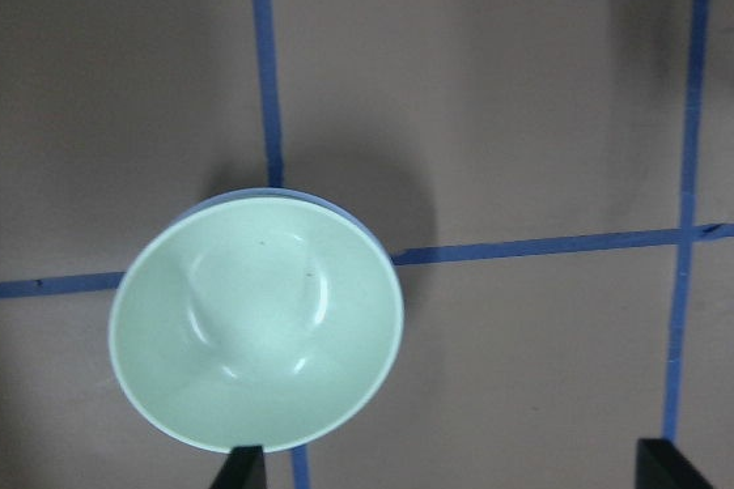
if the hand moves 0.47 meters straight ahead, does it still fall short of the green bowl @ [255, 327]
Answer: nope
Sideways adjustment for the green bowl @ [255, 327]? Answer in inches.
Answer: 4.1 inches to the left
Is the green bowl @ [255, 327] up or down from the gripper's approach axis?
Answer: down
